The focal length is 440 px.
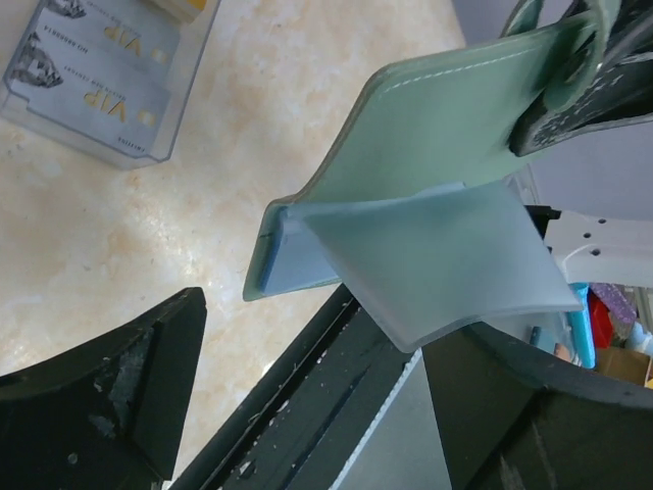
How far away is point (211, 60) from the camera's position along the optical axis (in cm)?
36.5

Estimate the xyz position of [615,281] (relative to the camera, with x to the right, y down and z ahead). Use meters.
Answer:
(0.277, 0.035, 0.431)

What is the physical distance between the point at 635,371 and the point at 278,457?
10.634 feet

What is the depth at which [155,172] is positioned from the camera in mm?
334

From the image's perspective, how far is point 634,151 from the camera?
67.5cm

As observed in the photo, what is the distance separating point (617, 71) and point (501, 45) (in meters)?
0.055

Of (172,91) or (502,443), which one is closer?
(502,443)

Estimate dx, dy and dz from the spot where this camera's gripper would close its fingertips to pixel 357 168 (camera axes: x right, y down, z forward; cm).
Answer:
(1.5, -4.0, -2.6)

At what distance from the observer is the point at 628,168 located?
2.281ft

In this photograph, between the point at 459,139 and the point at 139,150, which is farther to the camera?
the point at 139,150

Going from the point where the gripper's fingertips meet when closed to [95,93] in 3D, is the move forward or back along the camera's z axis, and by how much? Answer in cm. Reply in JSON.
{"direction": "forward", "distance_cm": 12.2}

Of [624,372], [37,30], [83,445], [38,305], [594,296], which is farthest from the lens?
[624,372]

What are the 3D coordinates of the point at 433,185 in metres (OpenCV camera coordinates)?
(0.034, -0.019, 0.145)

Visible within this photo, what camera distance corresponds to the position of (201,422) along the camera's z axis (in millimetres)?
364

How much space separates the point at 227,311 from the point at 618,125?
1.017 feet

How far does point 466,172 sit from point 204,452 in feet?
1.097

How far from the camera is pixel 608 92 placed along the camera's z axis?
140mm

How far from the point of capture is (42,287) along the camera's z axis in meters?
0.282

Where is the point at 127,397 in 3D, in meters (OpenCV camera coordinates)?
(-0.040, 0.031, 0.086)

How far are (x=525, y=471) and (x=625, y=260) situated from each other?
41.8 centimetres

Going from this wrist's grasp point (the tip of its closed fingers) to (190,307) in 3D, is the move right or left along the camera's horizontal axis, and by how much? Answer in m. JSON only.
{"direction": "left", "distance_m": 0.034}

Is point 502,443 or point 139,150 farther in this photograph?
point 139,150

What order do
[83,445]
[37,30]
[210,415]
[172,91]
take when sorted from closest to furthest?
[83,445]
[37,30]
[172,91]
[210,415]

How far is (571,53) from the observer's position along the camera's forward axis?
0.399 ft

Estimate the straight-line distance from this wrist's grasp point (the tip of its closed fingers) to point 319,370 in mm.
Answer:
324

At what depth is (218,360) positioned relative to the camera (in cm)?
37.5

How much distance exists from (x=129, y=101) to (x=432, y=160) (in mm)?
235
